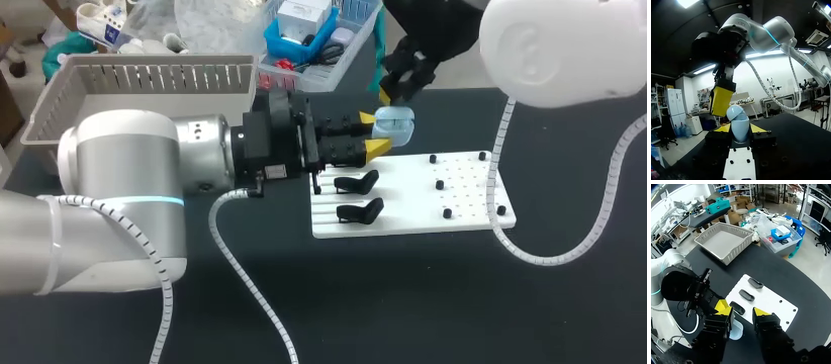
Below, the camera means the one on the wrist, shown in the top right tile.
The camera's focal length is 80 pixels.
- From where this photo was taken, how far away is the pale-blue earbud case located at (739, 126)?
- 0.08 metres
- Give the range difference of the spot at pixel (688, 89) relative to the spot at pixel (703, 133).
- 0.97 metres
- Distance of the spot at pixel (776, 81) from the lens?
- 2.99 metres
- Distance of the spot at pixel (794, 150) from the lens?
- 0.17 metres
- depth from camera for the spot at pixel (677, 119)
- 2.23 metres
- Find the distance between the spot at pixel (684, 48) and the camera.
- 2.31 metres
